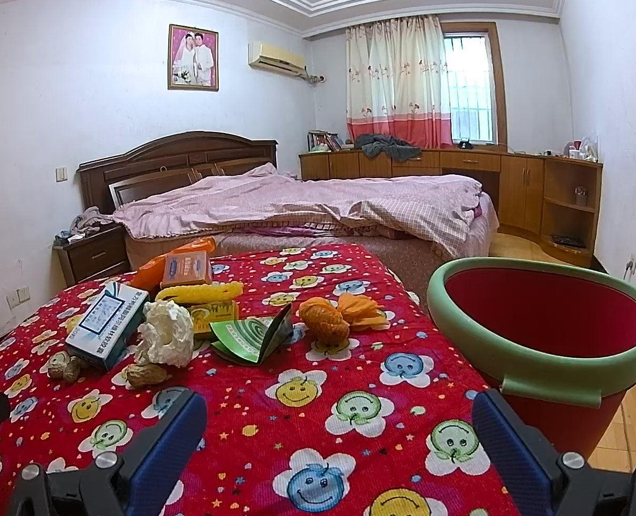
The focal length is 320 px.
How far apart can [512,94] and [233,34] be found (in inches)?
114.68

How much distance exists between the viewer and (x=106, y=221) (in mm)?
1709

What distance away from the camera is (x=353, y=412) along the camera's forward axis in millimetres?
164

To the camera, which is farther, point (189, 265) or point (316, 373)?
point (189, 265)

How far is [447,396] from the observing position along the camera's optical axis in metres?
0.17

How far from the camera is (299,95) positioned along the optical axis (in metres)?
3.66

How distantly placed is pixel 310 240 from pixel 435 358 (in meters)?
0.88

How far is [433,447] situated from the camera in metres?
0.13

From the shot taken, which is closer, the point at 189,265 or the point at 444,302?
the point at 444,302

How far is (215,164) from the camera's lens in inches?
105.72

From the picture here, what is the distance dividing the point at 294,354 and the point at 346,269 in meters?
0.18

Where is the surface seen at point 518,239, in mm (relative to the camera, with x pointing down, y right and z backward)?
(-222, 1821, -2539)

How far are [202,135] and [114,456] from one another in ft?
9.49

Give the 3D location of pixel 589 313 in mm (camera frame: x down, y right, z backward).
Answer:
(54, 327, -283)

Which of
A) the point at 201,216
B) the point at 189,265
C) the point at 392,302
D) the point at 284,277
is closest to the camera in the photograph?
the point at 392,302

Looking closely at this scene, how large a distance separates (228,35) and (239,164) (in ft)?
4.67

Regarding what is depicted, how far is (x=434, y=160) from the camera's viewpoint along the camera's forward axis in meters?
3.00

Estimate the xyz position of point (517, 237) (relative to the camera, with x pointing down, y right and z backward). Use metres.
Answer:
(-0.243, 1.828, -2.575)

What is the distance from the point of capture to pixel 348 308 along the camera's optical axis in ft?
0.85

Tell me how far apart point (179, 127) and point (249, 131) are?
0.85 metres

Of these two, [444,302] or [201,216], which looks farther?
[201,216]

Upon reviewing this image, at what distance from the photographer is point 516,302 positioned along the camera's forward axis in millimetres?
350

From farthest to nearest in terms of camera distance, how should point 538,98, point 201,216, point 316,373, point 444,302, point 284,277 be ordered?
point 538,98 > point 201,216 > point 284,277 > point 444,302 > point 316,373
